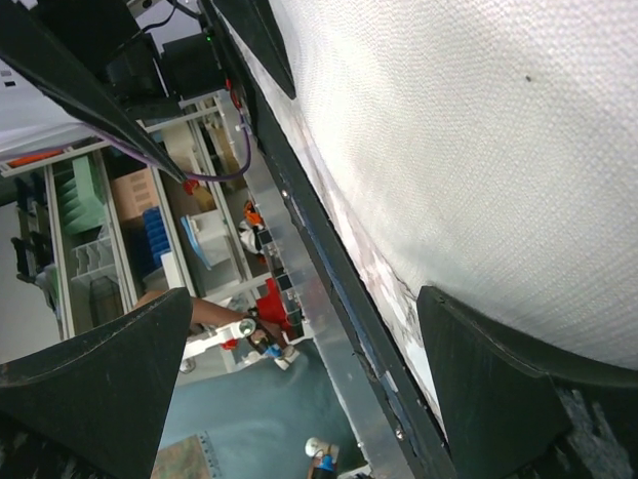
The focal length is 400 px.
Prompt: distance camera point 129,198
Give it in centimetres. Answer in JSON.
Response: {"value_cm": 248.5}

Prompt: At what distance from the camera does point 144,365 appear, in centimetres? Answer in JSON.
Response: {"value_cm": 11.0}

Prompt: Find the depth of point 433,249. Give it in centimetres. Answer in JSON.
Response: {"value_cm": 14.1}

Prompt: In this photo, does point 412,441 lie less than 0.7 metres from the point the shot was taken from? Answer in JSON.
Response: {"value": true}

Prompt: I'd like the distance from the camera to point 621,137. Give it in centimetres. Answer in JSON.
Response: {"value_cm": 6.1}

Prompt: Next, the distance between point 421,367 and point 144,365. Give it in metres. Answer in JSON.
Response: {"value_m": 0.146}

